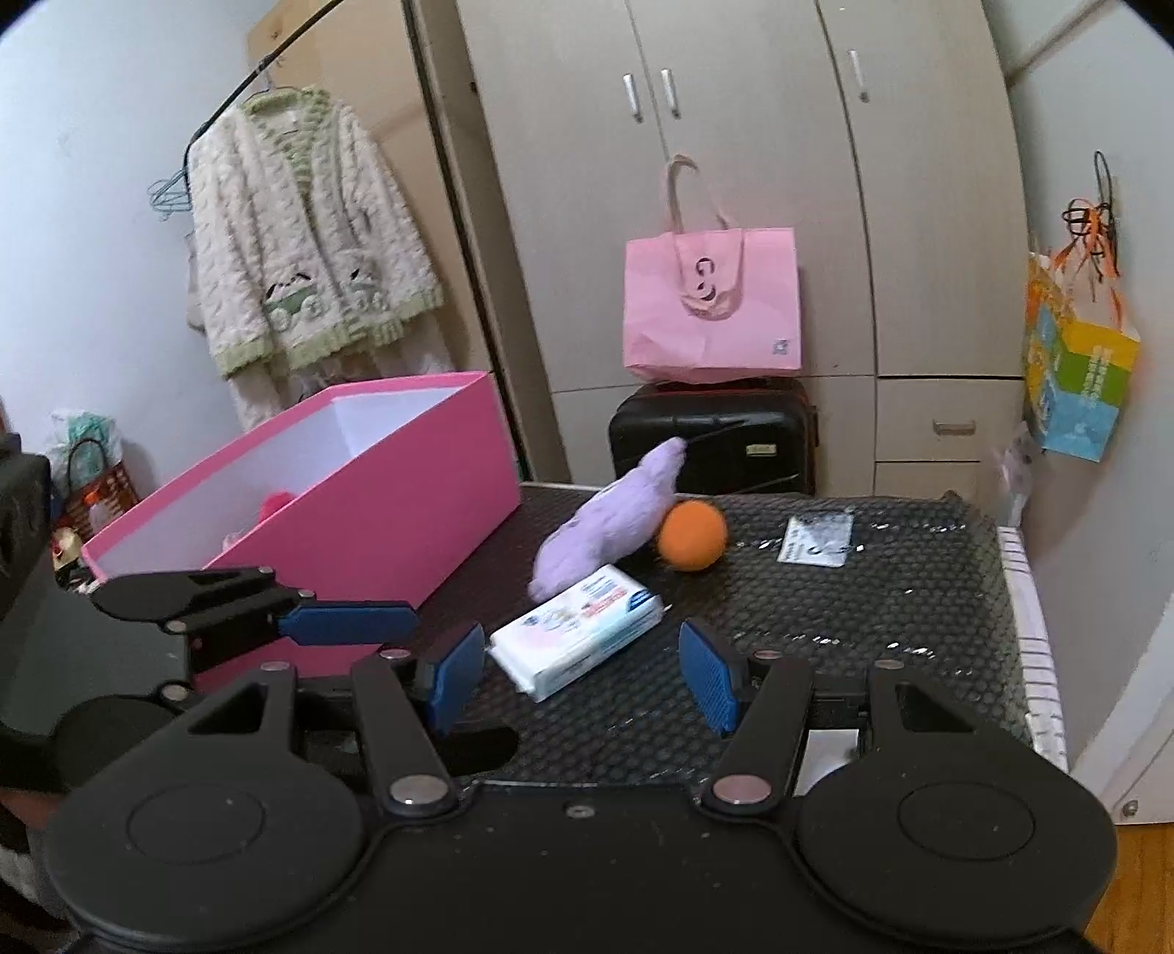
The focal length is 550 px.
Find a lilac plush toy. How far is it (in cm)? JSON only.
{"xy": [621, 518], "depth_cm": 30.0}
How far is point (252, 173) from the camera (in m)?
0.814
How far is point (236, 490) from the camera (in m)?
0.403
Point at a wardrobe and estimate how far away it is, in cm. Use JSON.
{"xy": [858, 124], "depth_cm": 69.6}
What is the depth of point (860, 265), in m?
0.838
